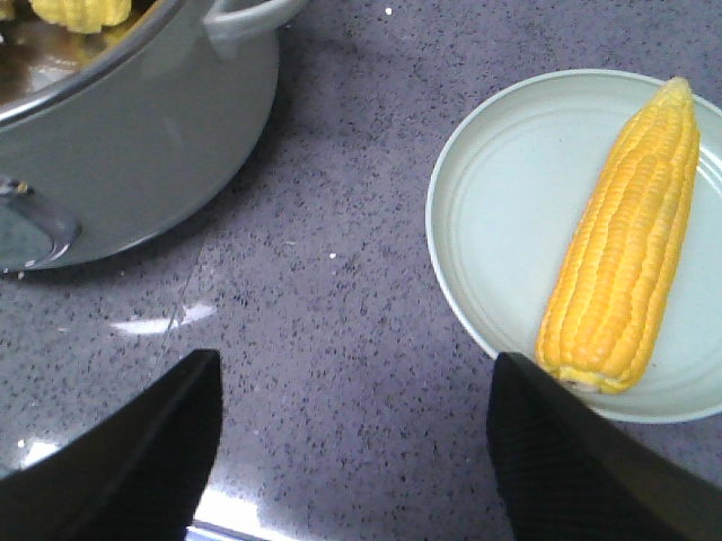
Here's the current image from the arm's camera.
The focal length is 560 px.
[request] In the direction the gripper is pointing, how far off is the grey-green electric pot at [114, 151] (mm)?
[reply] around 122 mm
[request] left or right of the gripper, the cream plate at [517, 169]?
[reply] right
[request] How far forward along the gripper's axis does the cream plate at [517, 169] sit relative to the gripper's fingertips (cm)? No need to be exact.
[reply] around 22 cm
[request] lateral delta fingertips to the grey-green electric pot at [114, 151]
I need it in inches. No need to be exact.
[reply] left: 4 in
